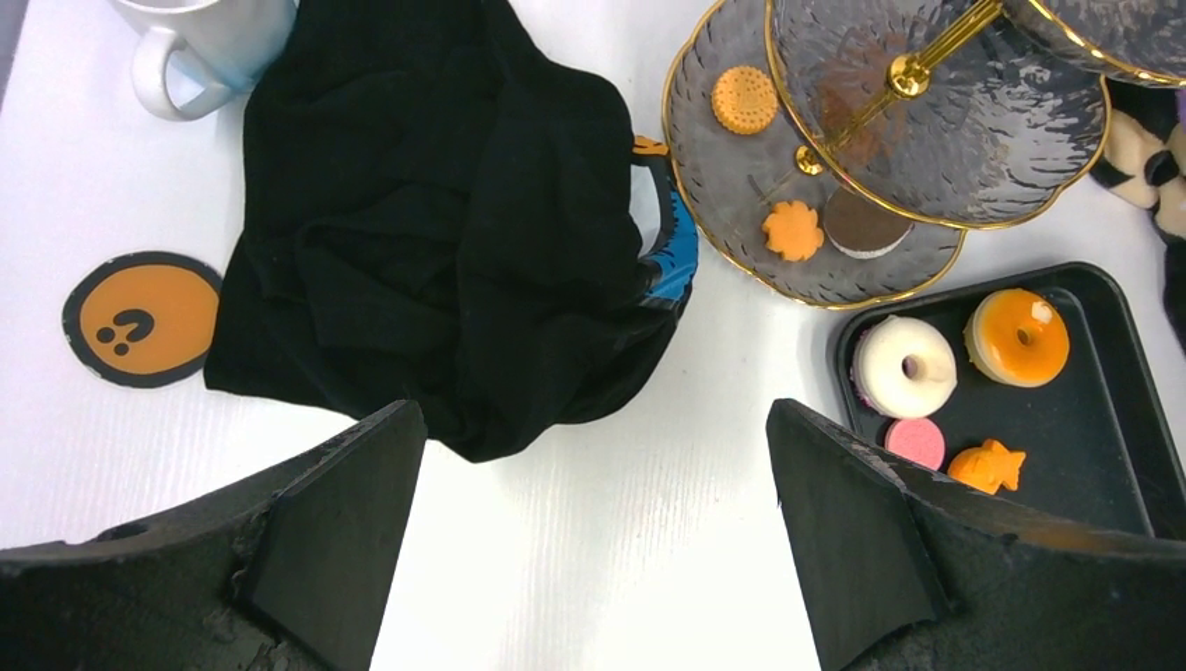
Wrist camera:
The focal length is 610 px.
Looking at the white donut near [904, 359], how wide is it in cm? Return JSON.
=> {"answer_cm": 7.0}
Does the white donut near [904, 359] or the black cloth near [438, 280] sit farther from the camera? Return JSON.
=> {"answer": "white donut"}
